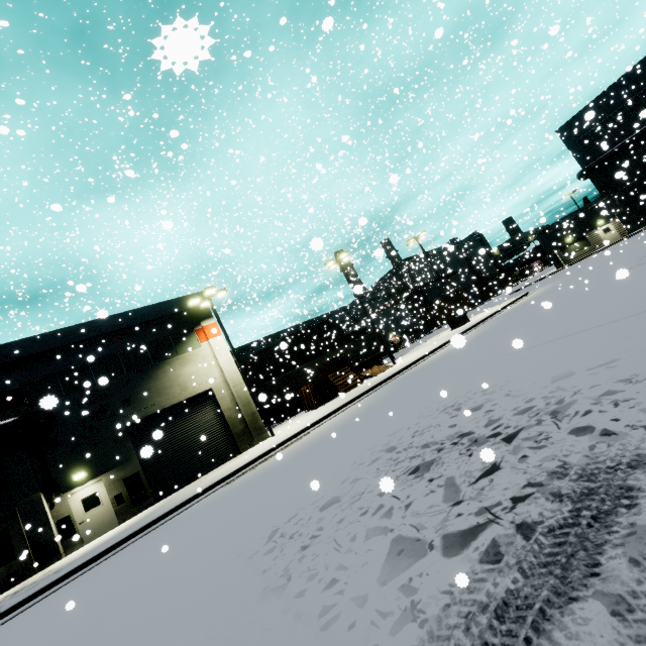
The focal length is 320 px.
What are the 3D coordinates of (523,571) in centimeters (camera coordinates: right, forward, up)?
(151, 244, -188)

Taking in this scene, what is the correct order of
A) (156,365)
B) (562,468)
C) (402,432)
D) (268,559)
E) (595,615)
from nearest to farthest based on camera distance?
(595,615) < (562,468) < (268,559) < (402,432) < (156,365)

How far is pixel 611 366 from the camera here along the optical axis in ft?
17.2

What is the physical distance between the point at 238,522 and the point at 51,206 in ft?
24.6

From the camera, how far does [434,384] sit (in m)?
11.4

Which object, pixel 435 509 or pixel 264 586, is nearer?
pixel 435 509

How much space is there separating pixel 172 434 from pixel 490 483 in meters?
19.4

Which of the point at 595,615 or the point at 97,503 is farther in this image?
the point at 97,503

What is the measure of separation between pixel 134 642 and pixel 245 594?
1.84 meters

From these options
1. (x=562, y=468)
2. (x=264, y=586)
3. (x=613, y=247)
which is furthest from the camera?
(x=613, y=247)

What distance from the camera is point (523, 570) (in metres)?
2.44

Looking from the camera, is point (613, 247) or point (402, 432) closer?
point (402, 432)

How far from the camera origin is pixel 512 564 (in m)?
2.54

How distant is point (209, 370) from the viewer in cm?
2105

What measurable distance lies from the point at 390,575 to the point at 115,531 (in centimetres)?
1620

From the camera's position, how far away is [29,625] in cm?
784

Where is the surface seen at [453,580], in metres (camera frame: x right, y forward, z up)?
(1.09, 2.69, -2.15)

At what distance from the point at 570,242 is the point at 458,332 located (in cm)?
2968

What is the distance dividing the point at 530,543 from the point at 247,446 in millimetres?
19773

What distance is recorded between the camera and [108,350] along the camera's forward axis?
62.2 feet

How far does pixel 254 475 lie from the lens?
11.8m

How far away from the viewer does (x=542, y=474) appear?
3430mm

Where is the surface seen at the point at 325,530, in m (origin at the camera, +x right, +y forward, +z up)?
(0.04, 4.74, -3.05)
